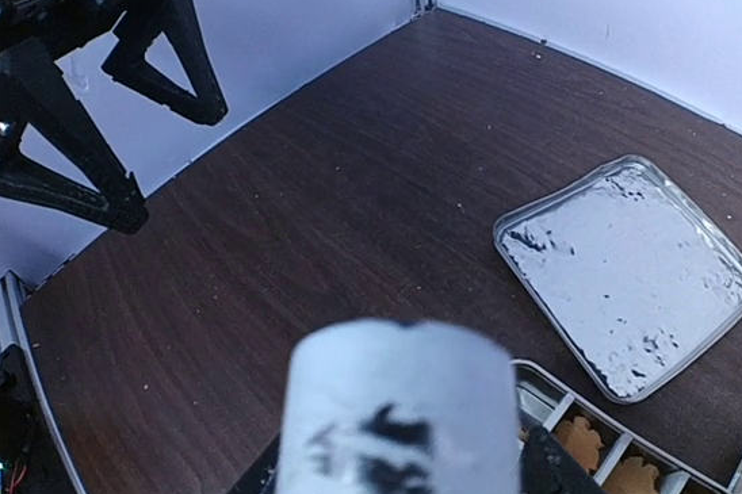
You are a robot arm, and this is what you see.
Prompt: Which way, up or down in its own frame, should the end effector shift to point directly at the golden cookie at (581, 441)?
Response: down

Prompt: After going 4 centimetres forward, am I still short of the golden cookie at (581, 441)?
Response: yes

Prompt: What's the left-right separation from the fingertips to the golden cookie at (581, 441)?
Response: 10.5 centimetres to the right

